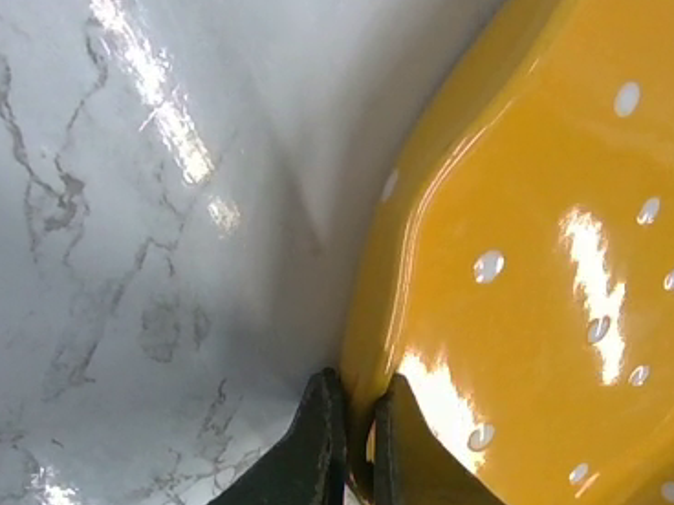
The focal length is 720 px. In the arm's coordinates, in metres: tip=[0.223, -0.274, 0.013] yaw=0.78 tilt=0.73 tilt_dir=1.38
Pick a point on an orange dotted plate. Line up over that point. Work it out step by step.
Orange dotted plate: pixel (630, 242)
Going straight down, the gripper lands at: (343, 374)
Offset right in the image ≈ 0.078 m
Offset up in the image ≈ 0.015 m
Image right, in the arm's axes = (cos(yaw), sin(yaw)) = (cos(0.78), sin(0.78)) = (0.711, 0.703)
Image up, in the arm's axes = (-sin(yaw), cos(yaw)) = (-0.703, 0.711)
Move = offset right × image right + offset up × image up = 0.078 × (0.711, 0.703) + 0.015 × (-0.703, 0.711) = (0.045, 0.065) m
New position = tip + move = (0.223, -0.274) + (0.045, 0.065) = (0.268, -0.209) m
Length of the move = √(0.045² + 0.065²) = 0.079 m
Lined up to begin with (within 0.02 m)? 0.079 ≥ 0.02, so no
